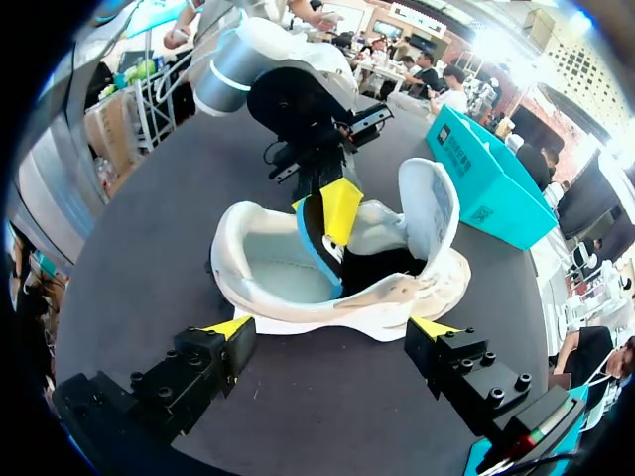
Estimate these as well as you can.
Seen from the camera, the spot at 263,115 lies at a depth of 149 mm.
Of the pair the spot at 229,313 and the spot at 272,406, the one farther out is the spot at 229,313.
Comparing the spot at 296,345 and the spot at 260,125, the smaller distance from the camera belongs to the spot at 296,345.
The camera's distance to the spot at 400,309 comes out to 172 mm.
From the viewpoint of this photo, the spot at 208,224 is 233 mm away.
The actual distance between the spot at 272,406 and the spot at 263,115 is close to 265 mm.
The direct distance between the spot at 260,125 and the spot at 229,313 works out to 382 mm.
